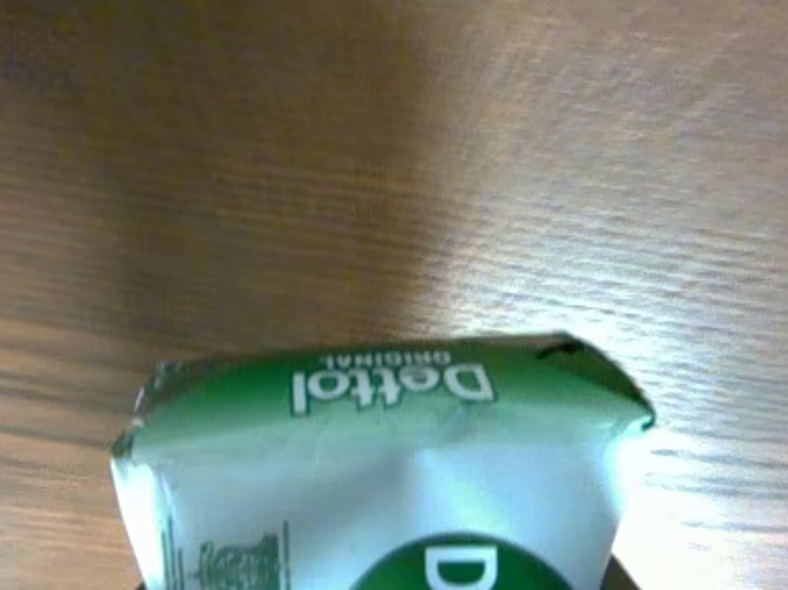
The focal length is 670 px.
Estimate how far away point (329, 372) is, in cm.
6.5
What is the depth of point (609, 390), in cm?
6.4
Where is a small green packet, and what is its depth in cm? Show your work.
Pixel: (370, 487)
Edges: (124, 520), (617, 520)
Size in pixels = 617 − 124 = 493 px
Actual size ≈ 4.7 cm
Depth = focal length × actual size / size in pixels = 670 × 4.7 / 493 = 6.4 cm
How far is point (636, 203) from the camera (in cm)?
11.7
